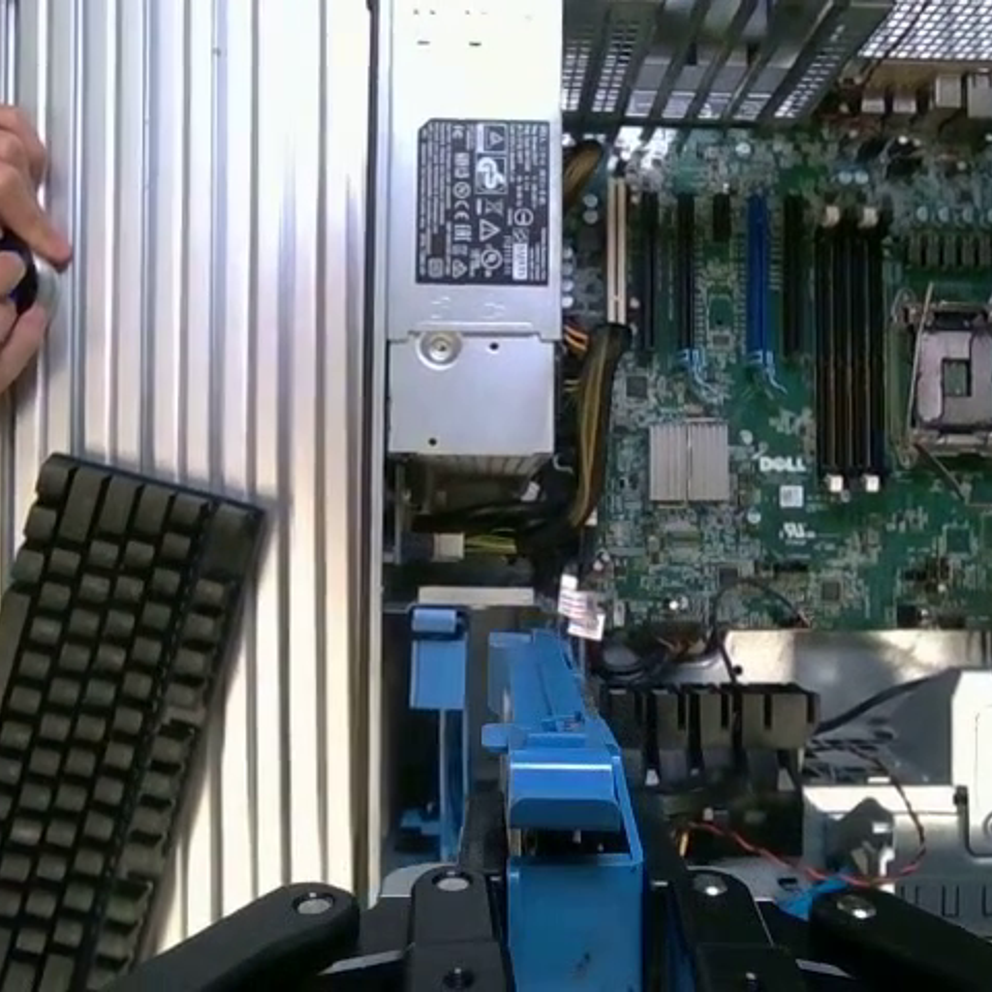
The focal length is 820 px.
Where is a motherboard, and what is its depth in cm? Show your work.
Pixel: (829, 373)
Endpoints: (842, 122), (842, 629)
Apparent size = 629 − 122 = 507 px
Real size ≈ 29.1 cm
Depth = focal length × real size / apparent size = 820 × 29.1 / 507 = 47.1 cm
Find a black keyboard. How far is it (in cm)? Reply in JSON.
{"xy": [75, 705], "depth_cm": 44.0}
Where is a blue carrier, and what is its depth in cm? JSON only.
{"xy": [563, 825], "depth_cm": 11.2}
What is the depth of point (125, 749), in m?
0.434
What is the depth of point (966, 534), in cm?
46.2
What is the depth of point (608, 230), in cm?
44.9
